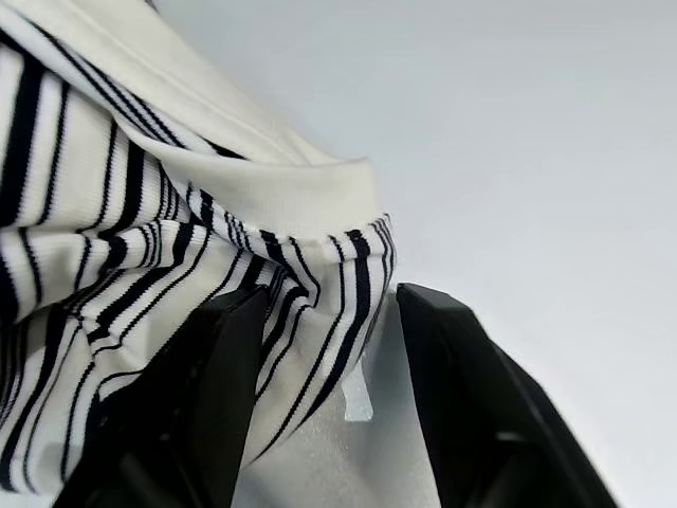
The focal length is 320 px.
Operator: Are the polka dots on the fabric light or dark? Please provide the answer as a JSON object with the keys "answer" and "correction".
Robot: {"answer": null, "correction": "The fabric does not have polka dots; it is patterned with dark stripes on a white ground."}
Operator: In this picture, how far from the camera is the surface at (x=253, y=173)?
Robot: 3.6 inches
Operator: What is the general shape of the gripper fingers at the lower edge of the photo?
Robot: The gripper fingers are elongated and become narrower towards their tips.
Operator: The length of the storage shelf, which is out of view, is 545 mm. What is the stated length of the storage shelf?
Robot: The stated length of the storage shelf is 545 mm.
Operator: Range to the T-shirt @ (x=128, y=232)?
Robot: 3.7 inches
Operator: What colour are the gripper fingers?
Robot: Black
